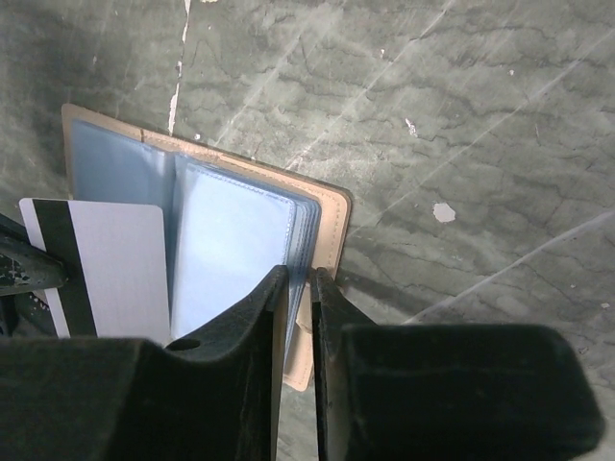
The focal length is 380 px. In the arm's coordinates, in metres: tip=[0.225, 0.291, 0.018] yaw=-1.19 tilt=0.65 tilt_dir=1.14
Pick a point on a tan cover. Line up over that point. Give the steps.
Tan cover: pixel (333, 201)
Where the gripper would land: (306, 270)
Offset right in the picture ≈ 0.008 m
Offset up in the picture ≈ 0.028 m
Picture right, in the arm's axes = (cos(yaw), sin(yaw)) = (cos(-1.19), sin(-1.19)) = (0.372, -0.928)
Picture up, in the arm's axes = (-sin(yaw), cos(yaw)) = (0.928, 0.372)
Move = offset right × picture right + offset up × picture up = 0.008 × (0.372, -0.928) + 0.028 × (0.928, 0.372) = (0.029, 0.003) m
New position = tip + move = (0.225, 0.291) + (0.029, 0.003) = (0.254, 0.294) m
Distance to move = √(0.029² + 0.003²) = 0.029 m
Lined up to begin with (within 0.02 m)? 0.029 ≥ 0.02, so no
